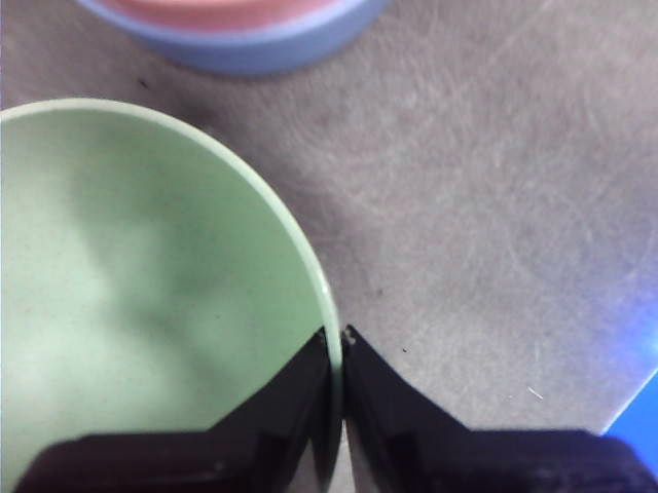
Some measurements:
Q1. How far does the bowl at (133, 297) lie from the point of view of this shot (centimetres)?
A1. 17.3 cm

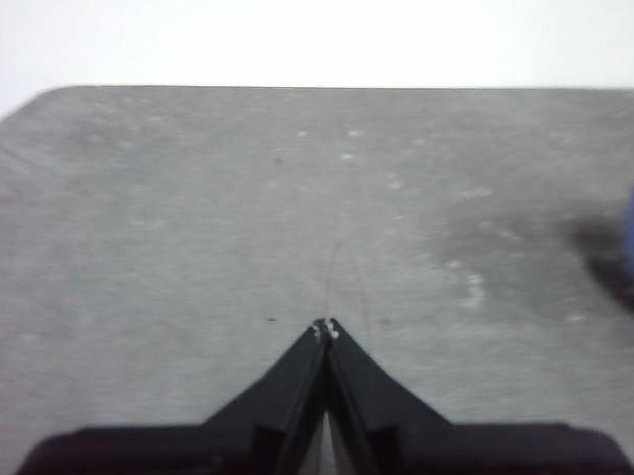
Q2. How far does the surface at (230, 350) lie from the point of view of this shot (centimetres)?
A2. 28.9 cm

